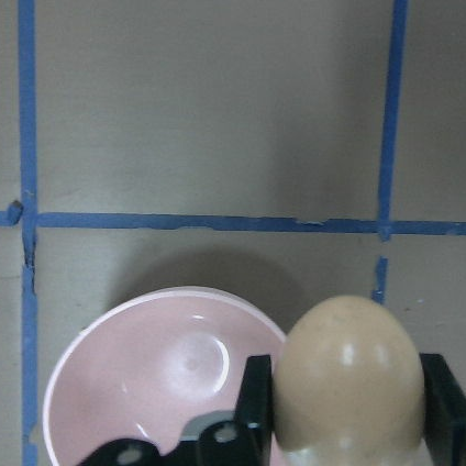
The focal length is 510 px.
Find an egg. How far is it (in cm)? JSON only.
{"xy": [348, 373], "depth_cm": 13.6}
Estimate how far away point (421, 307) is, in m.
0.38
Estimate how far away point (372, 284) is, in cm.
36.8
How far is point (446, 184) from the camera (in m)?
0.36
